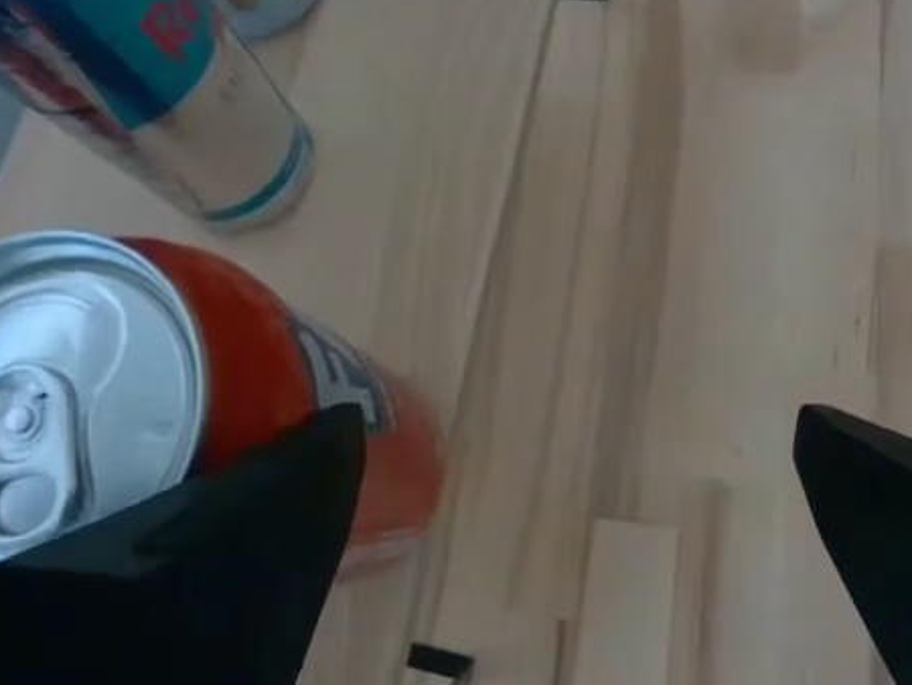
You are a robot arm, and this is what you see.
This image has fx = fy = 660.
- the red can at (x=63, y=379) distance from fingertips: 79 mm
